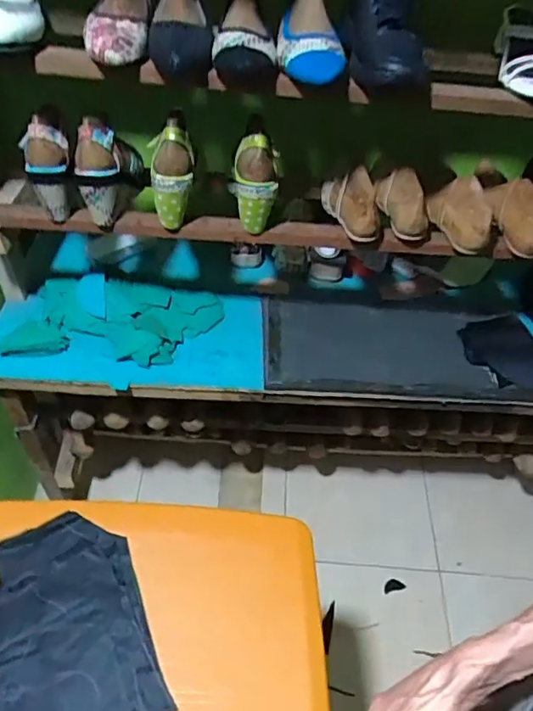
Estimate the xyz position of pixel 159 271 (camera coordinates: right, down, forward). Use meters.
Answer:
(-0.229, -0.181, 1.181)

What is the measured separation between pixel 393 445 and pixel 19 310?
947mm

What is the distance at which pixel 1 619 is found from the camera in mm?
617

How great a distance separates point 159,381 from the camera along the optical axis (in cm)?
101.5

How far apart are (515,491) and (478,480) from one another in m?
0.123

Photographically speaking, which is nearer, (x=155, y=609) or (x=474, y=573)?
(x=155, y=609)

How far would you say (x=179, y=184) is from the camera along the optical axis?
0.795 meters

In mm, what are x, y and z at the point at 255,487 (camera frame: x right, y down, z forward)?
(-30, 367, 1531)

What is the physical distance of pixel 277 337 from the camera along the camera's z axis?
1.069 metres

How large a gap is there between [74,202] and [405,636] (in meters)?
1.215

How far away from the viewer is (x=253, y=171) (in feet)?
2.581

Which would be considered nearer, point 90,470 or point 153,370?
point 153,370

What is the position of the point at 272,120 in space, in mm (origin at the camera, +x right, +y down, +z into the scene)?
(10, -435, 1019)

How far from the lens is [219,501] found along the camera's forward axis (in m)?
1.588

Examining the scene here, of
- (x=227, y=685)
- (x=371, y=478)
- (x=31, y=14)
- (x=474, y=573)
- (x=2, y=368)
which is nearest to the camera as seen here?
(x=227, y=685)

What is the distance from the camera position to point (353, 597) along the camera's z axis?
1.392 m

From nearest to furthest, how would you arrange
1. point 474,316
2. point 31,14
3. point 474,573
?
point 31,14 → point 474,316 → point 474,573

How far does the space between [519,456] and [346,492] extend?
471mm

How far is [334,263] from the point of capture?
1179 millimetres

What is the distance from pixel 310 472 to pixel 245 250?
712 mm

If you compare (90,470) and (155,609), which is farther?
(90,470)

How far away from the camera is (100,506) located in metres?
0.718

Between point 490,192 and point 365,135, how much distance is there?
26.9 centimetres
